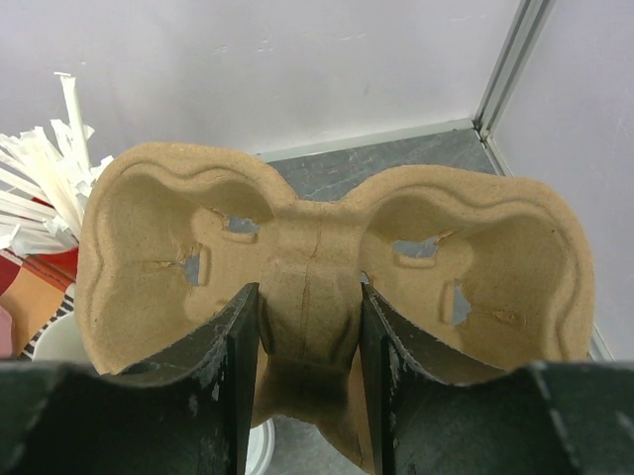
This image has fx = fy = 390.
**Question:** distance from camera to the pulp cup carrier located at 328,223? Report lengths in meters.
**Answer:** 0.132 m

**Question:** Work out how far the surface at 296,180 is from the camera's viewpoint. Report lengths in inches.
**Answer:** 24.4 in

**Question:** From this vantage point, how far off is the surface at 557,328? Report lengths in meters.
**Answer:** 0.140 m

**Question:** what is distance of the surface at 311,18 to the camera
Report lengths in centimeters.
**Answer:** 48.7 cm

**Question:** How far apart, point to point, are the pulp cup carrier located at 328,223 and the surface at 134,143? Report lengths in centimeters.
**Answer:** 57.3 cm

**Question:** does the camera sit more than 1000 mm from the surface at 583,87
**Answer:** nope

